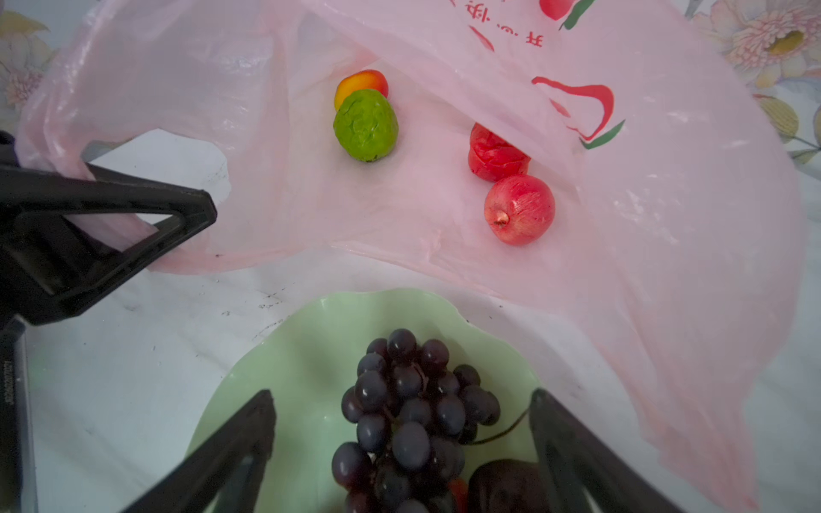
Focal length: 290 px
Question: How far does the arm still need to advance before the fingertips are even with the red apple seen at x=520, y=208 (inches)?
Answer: 6.4 in

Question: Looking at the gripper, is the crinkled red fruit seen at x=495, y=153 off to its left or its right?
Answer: right

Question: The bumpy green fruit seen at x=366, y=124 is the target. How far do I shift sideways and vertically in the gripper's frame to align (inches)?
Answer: 1.2 in to the left and 2.2 in up

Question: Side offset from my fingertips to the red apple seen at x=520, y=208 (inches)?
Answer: 4.1 in to the right

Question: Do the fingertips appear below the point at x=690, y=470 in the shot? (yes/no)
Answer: no

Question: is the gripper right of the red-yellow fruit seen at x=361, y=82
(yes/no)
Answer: yes

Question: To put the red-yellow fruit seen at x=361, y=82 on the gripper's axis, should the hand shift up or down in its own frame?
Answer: up

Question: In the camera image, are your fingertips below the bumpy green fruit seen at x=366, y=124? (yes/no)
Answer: yes

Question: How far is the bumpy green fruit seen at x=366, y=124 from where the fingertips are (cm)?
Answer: 27.6 cm

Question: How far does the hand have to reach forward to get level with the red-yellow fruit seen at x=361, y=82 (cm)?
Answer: 33.7 cm

